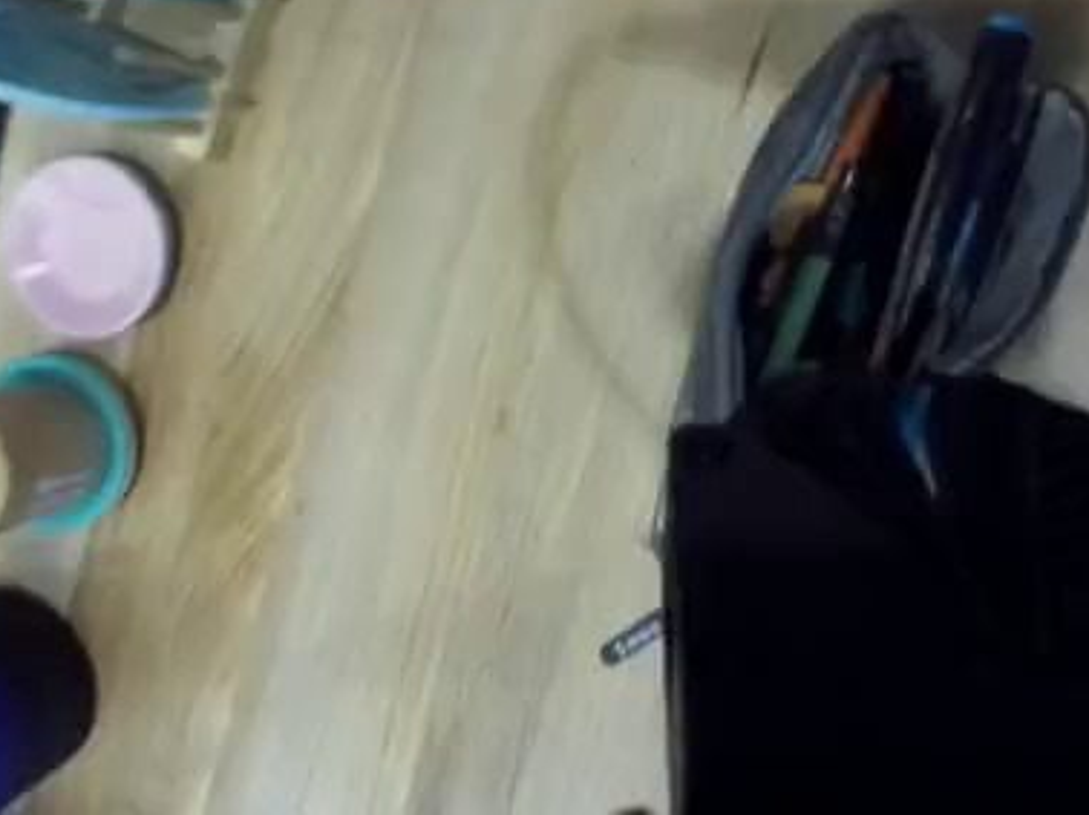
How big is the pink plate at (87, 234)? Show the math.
True size ≈ 7.6 cm
Opposite edges: (44, 170), (134, 321)
Size in pixels = √((134 − 44)² + (321 − 170)²) = 176 px
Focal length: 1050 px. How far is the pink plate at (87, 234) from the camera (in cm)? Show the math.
Depth = focal length × true size / size in pixels = 1050 × 7.6 / 176 = 45.3 cm
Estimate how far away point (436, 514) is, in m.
0.452
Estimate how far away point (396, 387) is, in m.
0.450
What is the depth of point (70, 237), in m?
0.460
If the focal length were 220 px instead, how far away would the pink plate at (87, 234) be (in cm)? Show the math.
Depth = focal length × true size / size in pixels = 220 × 7.6 / 176 = 9.5 cm
